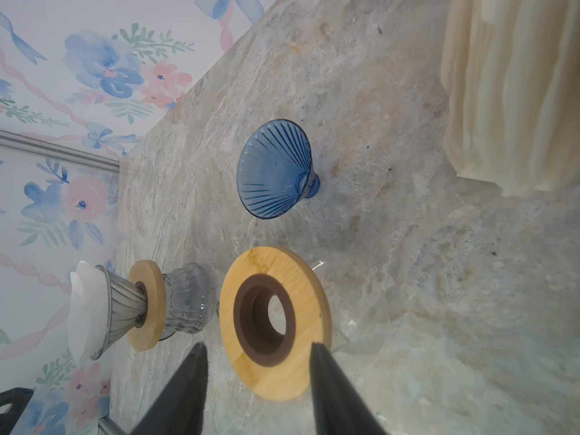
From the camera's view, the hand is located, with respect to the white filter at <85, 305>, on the right.
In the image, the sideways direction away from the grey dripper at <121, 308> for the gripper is right.
